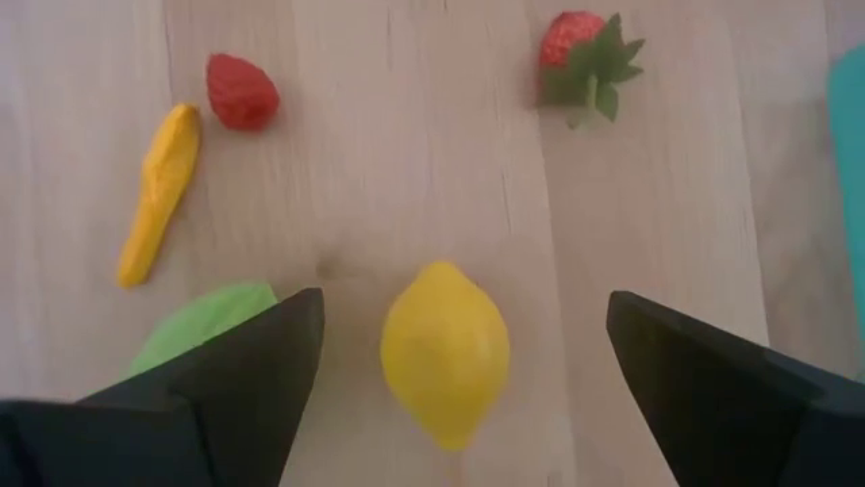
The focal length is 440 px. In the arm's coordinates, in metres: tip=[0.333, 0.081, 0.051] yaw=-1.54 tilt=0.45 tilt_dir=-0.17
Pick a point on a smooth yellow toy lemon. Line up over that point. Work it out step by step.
Smooth yellow toy lemon: at (446, 346)
Spot straight below the gripper: (456, 306)
Offset right in the picture ≈ -0.003 m
Offset up in the picture ≈ -0.012 m
Picture right, in the arm's axes = (cos(yaw), sin(yaw)) = (cos(-1.54), sin(-1.54)) = (0.031, -1.000)
Picture up, in the arm's axes = (-sin(yaw), cos(yaw)) = (1.000, 0.031)
Move = offset right · picture right + offset up · picture up = -0.003 · (0.031, -1.000) + (-0.012) · (1.000, 0.031) = (-0.012, 0.003) m
Target = tip + move = (0.333, 0.081) + (-0.012, 0.003) = (0.321, 0.084) m
Length of the move = √((-0.012)² + 0.003²) = 0.012 m
Already lined up (within 0.02 m)? 0.012 < 0.02, so yes
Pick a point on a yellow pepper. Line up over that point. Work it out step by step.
Yellow pepper: at (169, 161)
Spot straight below the gripper: (456, 306)
Offset right in the picture ≈ -0.097 m
Offset up in the picture ≈ 0.048 m
Picture right, in the arm's axes = (cos(yaw), sin(yaw)) = (cos(-1.54), sin(-1.54)) = (0.031, -1.000)
Picture up, in the arm's axes = (-sin(yaw), cos(yaw)) = (1.000, 0.031)
Move = offset right · picture right + offset up · picture up = -0.097 · (0.031, -1.000) + 0.048 · (1.000, 0.031) = (0.045, 0.098) m
Target = tip + move = (0.333, 0.081) + (0.045, 0.098) = (0.378, 0.179) m
Length of the move = √(0.045² + 0.098²) = 0.108 m
Already lined up (within 0.02 m)? 0.108 ≥ 0.02, so no
